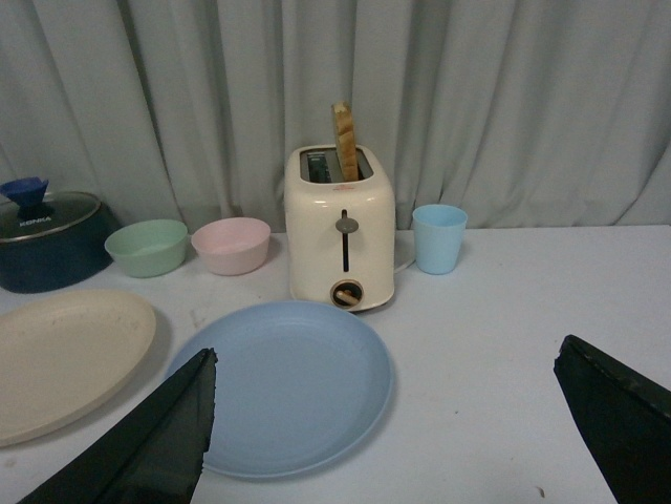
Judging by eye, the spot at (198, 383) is 3.5 inches from the camera.
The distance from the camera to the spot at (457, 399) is 16.2 inches.
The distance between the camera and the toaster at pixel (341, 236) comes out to 18.4 inches.
